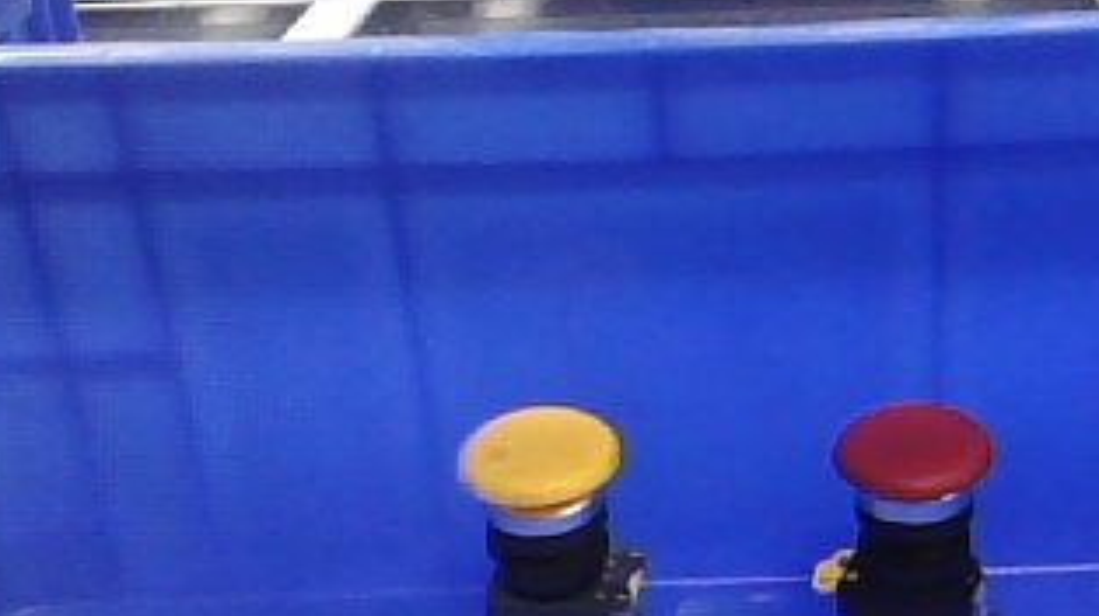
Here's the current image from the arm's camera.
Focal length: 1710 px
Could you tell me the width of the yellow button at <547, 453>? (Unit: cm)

3.7

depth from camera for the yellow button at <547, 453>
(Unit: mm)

396

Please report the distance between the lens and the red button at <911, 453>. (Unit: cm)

39.6

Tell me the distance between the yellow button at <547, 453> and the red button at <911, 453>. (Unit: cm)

8.4

